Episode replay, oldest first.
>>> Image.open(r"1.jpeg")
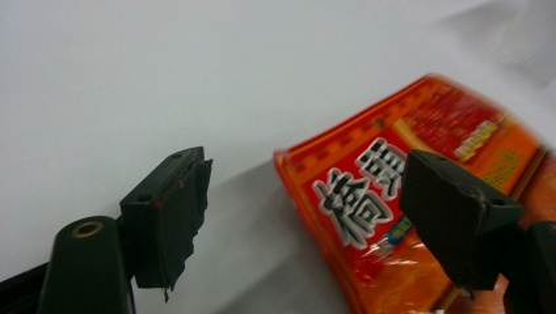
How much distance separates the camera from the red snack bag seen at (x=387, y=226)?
around 12.0 centimeters
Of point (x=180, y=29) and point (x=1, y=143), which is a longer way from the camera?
point (x=180, y=29)
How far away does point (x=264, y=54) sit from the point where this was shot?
around 19.5 centimeters
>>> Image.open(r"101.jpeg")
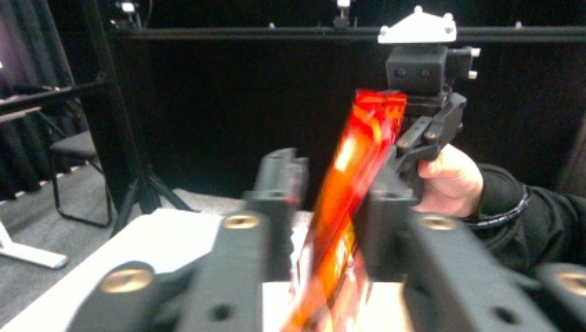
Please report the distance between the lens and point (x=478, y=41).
around 100.7 centimeters
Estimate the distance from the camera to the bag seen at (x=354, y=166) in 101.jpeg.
around 9.0 centimeters
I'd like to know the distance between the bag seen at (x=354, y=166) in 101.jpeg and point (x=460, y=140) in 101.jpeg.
around 131.3 centimeters
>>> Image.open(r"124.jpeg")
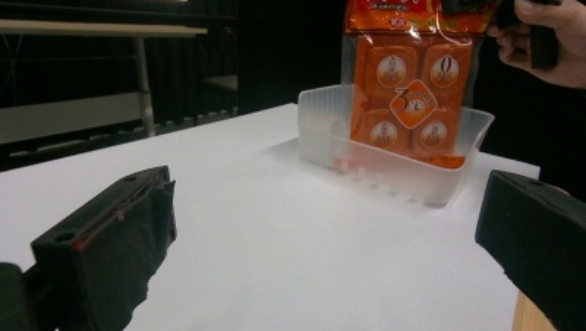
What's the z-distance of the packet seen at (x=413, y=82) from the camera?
around 40.2 centimeters
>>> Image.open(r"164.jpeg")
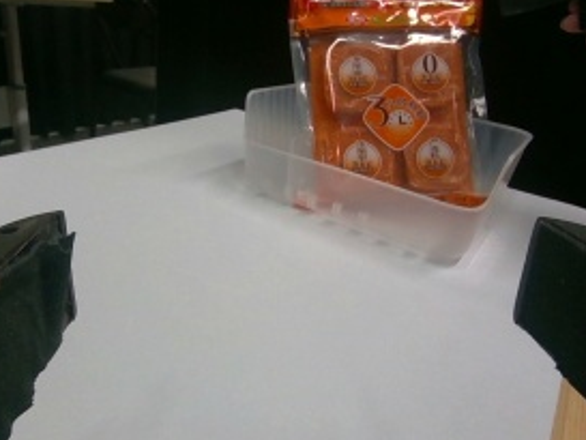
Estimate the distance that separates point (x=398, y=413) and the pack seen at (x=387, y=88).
around 28.9 centimeters
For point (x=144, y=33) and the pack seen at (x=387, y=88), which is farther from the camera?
point (x=144, y=33)
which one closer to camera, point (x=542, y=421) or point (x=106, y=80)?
point (x=542, y=421)
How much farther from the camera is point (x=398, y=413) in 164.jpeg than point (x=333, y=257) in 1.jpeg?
12.6 centimeters
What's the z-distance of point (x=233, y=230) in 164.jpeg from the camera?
around 38.1 centimeters
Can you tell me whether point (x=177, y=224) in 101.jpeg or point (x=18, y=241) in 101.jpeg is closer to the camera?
point (x=177, y=224) in 101.jpeg
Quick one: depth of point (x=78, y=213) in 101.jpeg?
around 179.7 centimeters
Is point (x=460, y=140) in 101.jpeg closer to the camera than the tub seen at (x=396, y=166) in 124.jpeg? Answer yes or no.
no
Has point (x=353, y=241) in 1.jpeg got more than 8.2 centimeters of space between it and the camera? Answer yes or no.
yes
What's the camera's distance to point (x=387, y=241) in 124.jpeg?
around 30.2 centimeters
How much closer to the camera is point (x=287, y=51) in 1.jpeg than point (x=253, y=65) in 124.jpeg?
136.7 centimeters
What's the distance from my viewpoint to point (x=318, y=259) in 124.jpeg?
around 27.2 centimeters
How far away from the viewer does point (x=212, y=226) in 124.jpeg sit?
around 30.5 centimeters
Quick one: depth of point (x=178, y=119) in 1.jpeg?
around 14.9 centimeters
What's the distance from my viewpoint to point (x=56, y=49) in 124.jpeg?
around 160.5 centimeters
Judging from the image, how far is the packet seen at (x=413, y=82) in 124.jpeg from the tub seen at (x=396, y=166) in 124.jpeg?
around 11.5 centimeters
